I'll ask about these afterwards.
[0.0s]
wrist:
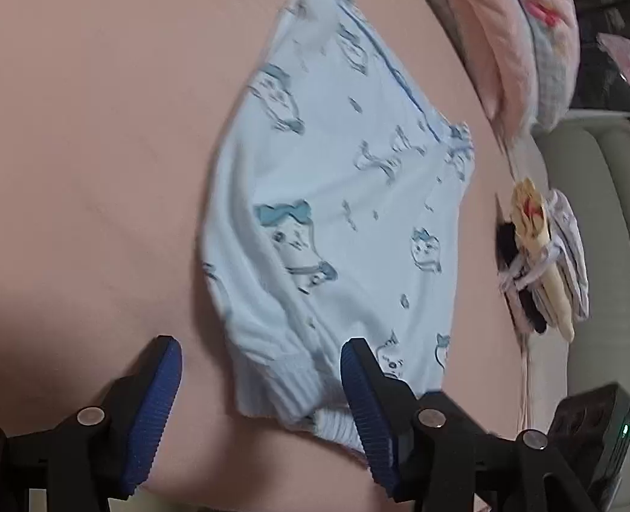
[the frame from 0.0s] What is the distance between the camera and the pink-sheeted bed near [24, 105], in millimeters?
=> approximately 96 mm
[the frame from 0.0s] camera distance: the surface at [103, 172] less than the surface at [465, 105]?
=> yes
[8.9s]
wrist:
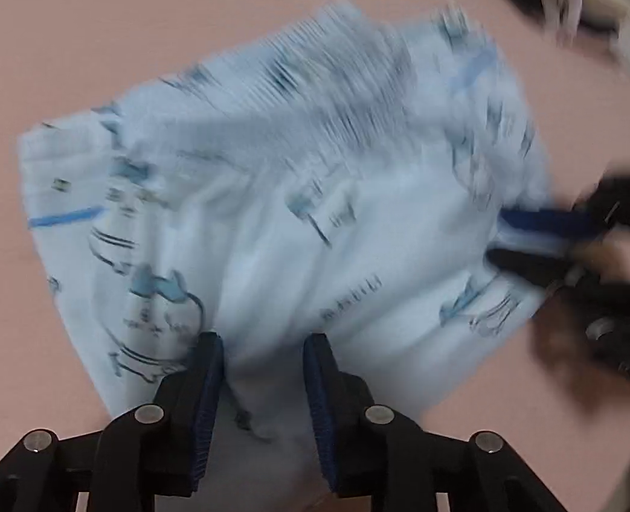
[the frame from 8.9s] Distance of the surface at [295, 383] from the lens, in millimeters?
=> approximately 142 mm
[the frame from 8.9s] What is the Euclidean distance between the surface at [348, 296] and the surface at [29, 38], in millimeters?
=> approximately 281 mm
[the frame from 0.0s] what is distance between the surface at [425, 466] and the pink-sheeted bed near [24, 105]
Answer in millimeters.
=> approximately 165 mm
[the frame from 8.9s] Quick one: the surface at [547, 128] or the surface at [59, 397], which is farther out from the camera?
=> the surface at [547, 128]
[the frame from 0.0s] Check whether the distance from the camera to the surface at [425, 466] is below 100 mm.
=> yes
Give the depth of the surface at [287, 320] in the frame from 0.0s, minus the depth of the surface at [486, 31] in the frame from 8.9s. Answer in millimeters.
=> -146 mm
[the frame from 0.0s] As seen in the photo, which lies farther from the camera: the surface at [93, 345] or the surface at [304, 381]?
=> the surface at [304, 381]
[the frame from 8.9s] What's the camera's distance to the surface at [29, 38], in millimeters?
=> approximately 176 mm
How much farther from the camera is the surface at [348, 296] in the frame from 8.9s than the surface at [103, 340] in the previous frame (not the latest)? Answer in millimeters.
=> 41 mm
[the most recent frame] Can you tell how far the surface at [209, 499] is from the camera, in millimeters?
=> approximately 120 mm
